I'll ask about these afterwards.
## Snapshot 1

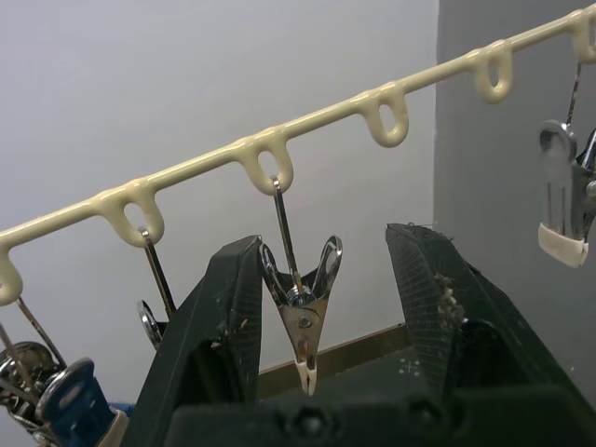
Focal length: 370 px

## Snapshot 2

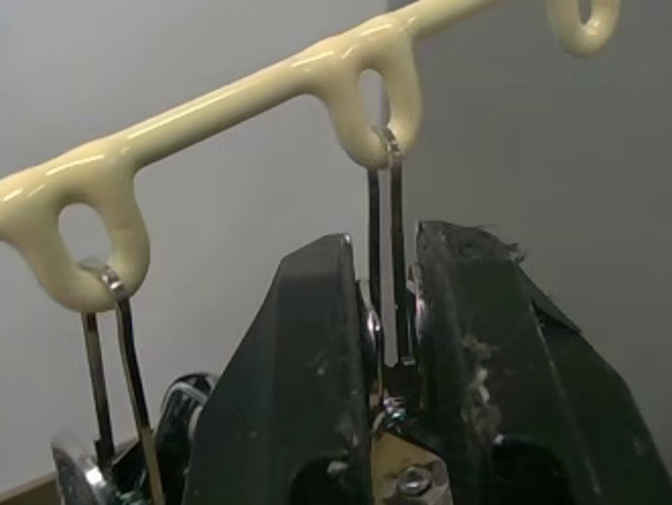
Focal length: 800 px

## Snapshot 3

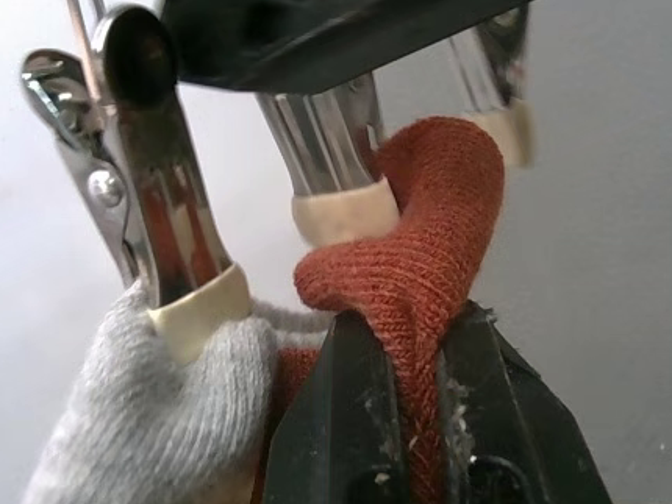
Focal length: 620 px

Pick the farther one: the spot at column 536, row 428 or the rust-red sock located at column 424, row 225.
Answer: the rust-red sock located at column 424, row 225
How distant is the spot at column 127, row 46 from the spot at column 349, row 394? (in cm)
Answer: 5.1 centimetres
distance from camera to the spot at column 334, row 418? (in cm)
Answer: 6.7 centimetres
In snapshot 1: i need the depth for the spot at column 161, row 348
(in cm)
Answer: 6.6 centimetres
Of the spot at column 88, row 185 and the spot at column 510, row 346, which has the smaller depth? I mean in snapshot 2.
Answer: the spot at column 510, row 346
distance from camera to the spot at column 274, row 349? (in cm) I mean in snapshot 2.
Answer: 7.9 centimetres
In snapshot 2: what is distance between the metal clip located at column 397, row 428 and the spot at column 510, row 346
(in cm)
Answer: 2.6 centimetres
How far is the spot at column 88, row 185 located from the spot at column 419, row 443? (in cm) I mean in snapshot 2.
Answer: 5.0 centimetres
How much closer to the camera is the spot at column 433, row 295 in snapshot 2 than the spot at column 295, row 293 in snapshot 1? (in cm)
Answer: 2.5 centimetres
